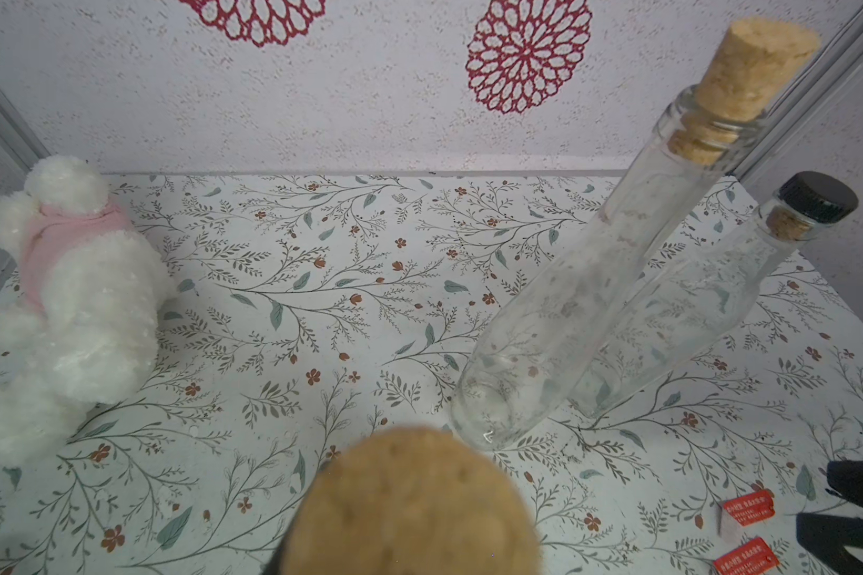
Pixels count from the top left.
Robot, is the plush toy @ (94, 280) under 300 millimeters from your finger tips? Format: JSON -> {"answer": false}
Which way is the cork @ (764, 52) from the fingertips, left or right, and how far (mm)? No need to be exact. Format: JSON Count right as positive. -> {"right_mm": 104}
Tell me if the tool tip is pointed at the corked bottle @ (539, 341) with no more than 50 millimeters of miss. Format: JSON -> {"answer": false}
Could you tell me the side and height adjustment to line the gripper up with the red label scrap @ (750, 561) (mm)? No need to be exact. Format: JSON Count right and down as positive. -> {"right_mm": 318, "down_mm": 271}
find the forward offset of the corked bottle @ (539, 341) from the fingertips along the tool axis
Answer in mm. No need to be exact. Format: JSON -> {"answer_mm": 122}
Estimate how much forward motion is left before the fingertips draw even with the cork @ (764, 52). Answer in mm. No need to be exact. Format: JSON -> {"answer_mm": 55}
